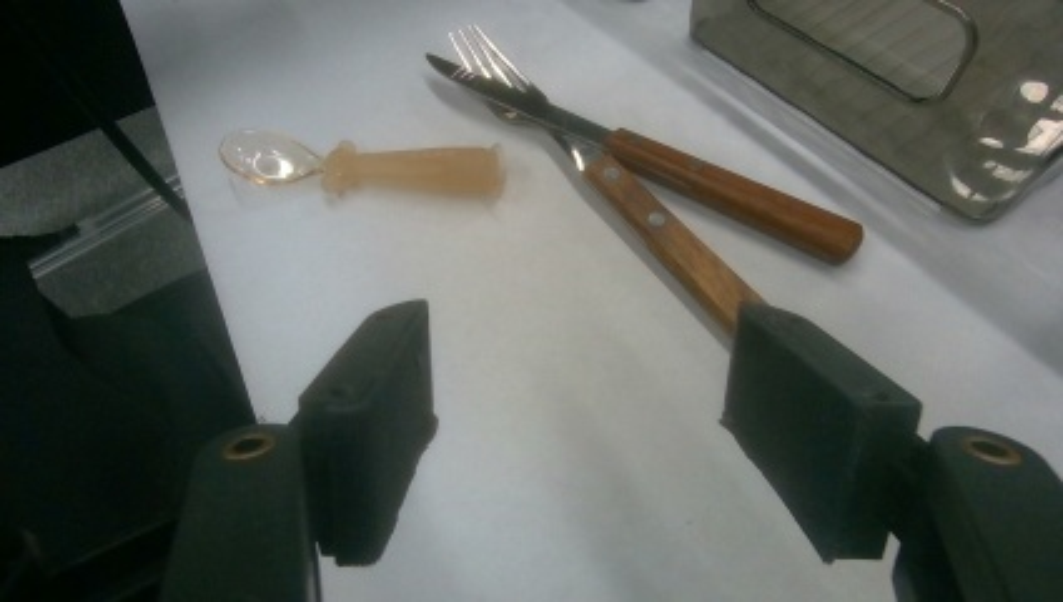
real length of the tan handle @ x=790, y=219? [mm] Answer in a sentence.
The true length of the tan handle @ x=790, y=219, not its pixel size, is 96 millimetres.
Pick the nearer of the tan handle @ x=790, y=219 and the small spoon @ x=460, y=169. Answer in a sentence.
The tan handle @ x=790, y=219 and the small spoon @ x=460, y=169 differ in depth, and the closer of them is the tan handle.
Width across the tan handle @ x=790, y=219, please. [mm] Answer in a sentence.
The physical width of the tan handle @ x=790, y=219 comes out to 14 millimetres.
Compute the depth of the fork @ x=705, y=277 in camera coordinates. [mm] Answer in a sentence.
Seen from the camera, the fork @ x=705, y=277 lies at a depth of 181 millimetres.
